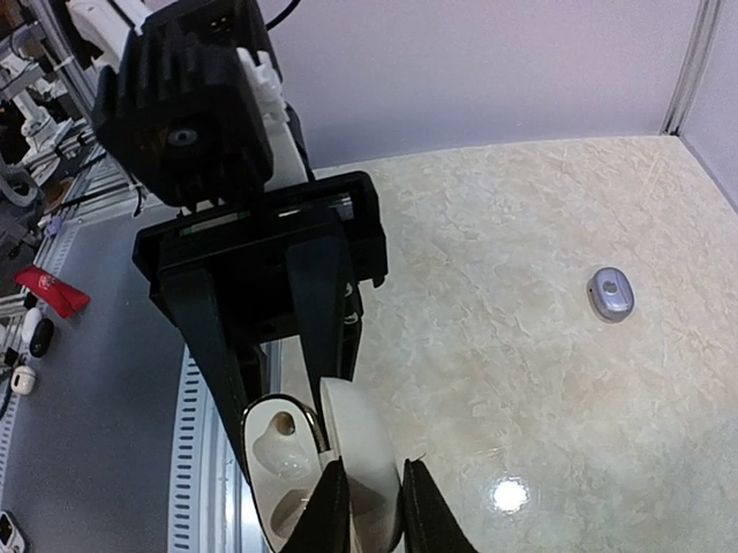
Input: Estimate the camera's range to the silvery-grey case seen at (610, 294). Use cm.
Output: 37.8 cm from the camera.
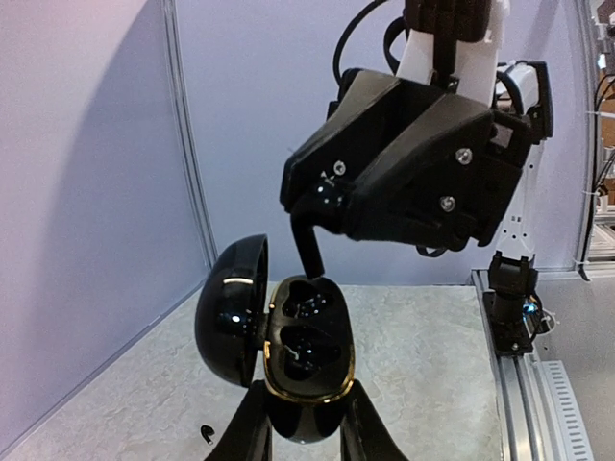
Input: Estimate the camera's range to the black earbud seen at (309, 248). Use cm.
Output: 9.9 cm from the camera.
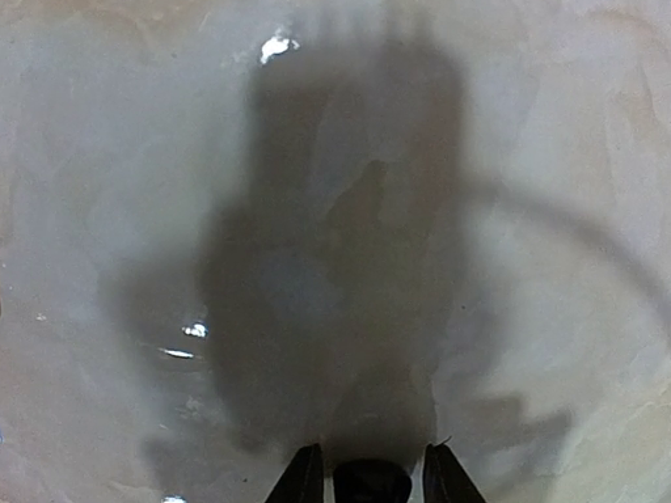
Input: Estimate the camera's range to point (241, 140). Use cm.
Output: 7.3 cm from the camera.
